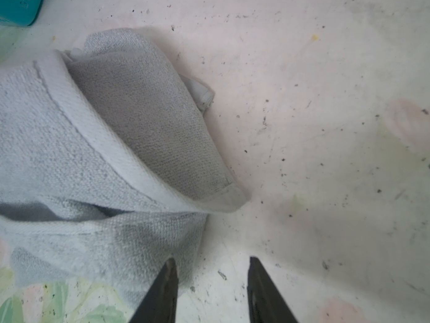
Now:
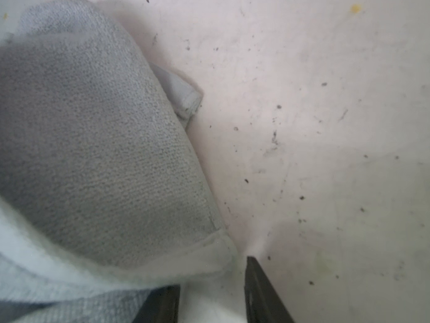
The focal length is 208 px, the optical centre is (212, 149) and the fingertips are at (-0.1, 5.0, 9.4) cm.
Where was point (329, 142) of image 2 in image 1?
[299, 122]
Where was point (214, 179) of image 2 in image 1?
[223, 151]
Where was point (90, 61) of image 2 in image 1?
[142, 69]
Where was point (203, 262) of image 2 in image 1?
[223, 204]
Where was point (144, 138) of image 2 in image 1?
[179, 119]
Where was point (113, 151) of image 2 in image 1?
[160, 126]
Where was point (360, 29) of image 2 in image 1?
[318, 51]
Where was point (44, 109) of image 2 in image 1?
[115, 99]
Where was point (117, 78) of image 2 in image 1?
[159, 80]
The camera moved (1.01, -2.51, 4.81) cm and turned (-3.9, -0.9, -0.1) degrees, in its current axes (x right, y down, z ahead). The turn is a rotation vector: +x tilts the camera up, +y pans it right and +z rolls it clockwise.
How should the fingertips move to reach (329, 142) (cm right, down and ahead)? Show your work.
Match in image 1: (299, 122)
Lens distortion: small
With the camera's turn undone = (299, 122) rotated by (3.9, 0.9, 0.1) degrees = (304, 107)
Disparity in y = 107 - 142 = -35 px
Pixels from centre = 107 - 149 = -42 px
Depth = (focal length * move down - pixels from centre * move ahead) / disparity = (208 * (-2.51) - (-42) * 4.81) / (-35) = (-522.08 - (-202.02)) / (-35) = -320.06 / (-35) = 9.1 cm
Right of the camera = (x - centre x) * depth / focal length = (329 - 212) * 9.1 / 208 = 5.1 cm
Down from the camera = (y - centre y) * depth / focal length = (142 - 149) * 9.1 / 208 = -0.3 cm
From the fingertips = (right, down, depth) - fingertips = (5.1, -0.3, 9.1) - (-0.1, 5.0, 9.4) = (5.2, -5.3, -0.3) cm
Is that point where the fingertips would close? no
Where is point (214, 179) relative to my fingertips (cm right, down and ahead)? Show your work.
Match in image 1: (223, 151)
Lens distortion: small
With the camera's turn undone = (223, 151) rotated by (3.9, 0.9, 0.1) degrees = (226, 137)
Disparity in y = 137 - 179 = -42 px
Pixels from centre = 137 - 149 = -12 px
Depth = (focal length * move down - pixels from centre * move ahead) / disparity = (208 * (-2.51) - (-12) * 4.81) / (-42) = (-522.08 - (-57.72)) / (-42) = -464.36 / (-42) = 11.1 cm
Right of the camera = (x - centre x) * depth / focal length = (214 - 212) * 11.1 / 208 = 0.1 cm
Down from the camera = (y - centre y) * depth / focal length = (179 - 149) * 11.1 / 208 = 1.6 cm
From the fingertips = (right, down, depth) - fingertips = (0.1, 1.6, 11.1) - (-0.1, 5.0, 9.4) = (0.2, -3.4, 1.7) cm
Is that point where the fingertips would close? no
